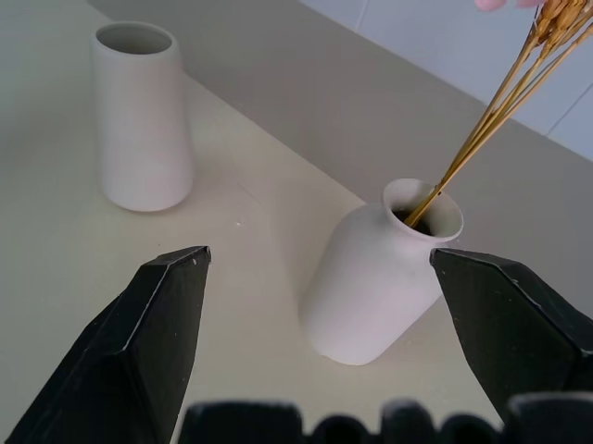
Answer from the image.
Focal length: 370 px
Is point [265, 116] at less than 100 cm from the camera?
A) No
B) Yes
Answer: B
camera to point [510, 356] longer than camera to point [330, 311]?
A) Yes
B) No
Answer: B
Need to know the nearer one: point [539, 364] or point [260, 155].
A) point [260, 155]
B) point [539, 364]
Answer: B
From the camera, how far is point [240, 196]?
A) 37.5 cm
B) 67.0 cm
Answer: A
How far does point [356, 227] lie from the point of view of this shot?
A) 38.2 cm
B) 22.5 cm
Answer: B
